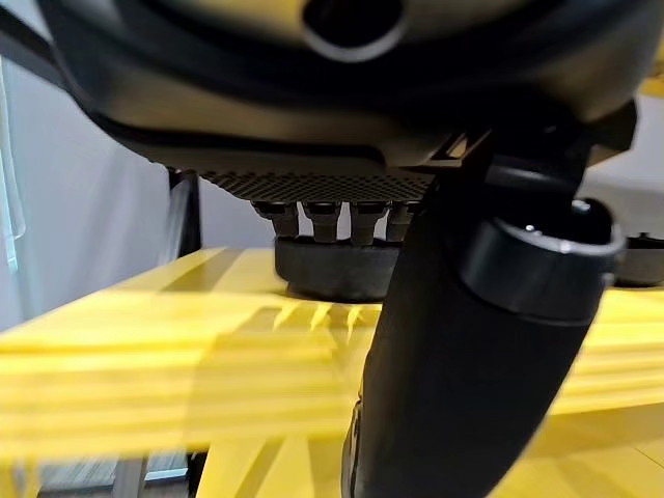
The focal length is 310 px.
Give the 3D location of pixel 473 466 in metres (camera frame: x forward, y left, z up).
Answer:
(0.070, -0.028, -0.045)

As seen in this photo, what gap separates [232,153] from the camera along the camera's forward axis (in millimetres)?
63

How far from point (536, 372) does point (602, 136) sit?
45 millimetres

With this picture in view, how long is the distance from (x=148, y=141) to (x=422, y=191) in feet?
0.203

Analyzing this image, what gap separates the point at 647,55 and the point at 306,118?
54mm

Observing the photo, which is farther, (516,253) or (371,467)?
(371,467)

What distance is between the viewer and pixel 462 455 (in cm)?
7.0

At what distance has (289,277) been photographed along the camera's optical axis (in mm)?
250

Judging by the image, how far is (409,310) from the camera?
68mm

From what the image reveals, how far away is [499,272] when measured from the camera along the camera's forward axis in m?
0.055

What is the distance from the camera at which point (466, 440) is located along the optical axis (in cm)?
6.8

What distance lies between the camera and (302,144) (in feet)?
0.196

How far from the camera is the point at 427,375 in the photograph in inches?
2.60

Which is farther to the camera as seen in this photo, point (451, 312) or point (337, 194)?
point (337, 194)

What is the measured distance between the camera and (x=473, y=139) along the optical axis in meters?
0.058

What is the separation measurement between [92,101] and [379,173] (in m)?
0.053

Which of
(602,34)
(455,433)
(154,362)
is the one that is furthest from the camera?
(154,362)

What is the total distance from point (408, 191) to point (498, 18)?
0.045m

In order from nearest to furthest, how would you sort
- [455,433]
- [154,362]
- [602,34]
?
[602,34], [455,433], [154,362]

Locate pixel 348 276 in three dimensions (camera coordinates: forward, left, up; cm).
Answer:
(23.8, -0.1, -1.0)

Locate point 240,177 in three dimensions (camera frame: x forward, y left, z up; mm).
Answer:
(78, 26, 21)

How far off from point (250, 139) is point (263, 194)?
3.5 centimetres
